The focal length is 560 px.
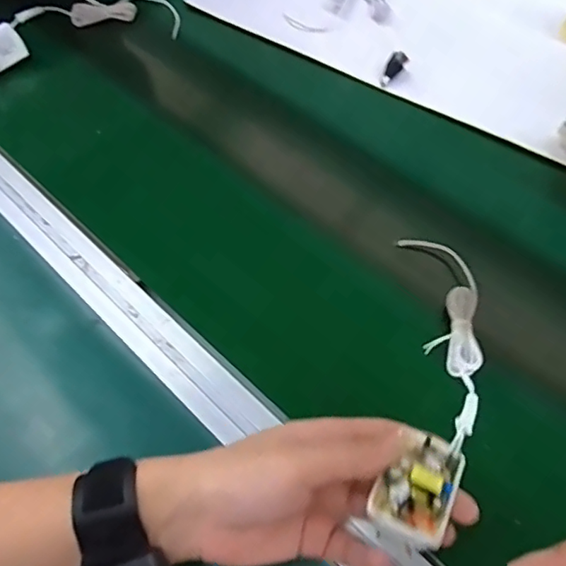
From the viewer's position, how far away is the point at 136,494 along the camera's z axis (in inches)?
11.91

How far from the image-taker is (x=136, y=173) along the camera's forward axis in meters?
0.770

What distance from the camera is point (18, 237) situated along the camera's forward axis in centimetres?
48.5

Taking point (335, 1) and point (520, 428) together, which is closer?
point (520, 428)

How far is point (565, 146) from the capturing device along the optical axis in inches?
20.97

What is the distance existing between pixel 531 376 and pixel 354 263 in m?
0.235

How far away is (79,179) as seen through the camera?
2.453 feet

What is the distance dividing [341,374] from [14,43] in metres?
0.537

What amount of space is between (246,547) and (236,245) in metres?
0.611

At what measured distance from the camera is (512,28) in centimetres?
64.9

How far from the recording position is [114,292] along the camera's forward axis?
1.519 ft

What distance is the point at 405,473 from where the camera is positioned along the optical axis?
0.298m

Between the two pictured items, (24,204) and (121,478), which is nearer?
(121,478)

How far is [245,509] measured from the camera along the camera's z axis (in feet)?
0.954

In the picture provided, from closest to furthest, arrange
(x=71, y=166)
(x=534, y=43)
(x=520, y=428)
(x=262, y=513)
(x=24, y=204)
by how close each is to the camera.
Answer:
(x=262, y=513) → (x=520, y=428) → (x=24, y=204) → (x=534, y=43) → (x=71, y=166)

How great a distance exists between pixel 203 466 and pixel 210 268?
1.967 ft

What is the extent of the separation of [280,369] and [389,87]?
345 mm

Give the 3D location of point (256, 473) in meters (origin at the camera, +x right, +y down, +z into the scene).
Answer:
(-0.014, 0.099, 0.291)

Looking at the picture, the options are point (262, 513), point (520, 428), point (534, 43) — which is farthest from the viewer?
point (534, 43)

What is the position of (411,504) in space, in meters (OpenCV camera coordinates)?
(0.066, 0.114, 0.292)

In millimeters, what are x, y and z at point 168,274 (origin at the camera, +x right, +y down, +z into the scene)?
(-181, -13, 864)

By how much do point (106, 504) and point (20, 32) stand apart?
1.849ft

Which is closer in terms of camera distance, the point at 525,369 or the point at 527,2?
the point at 525,369
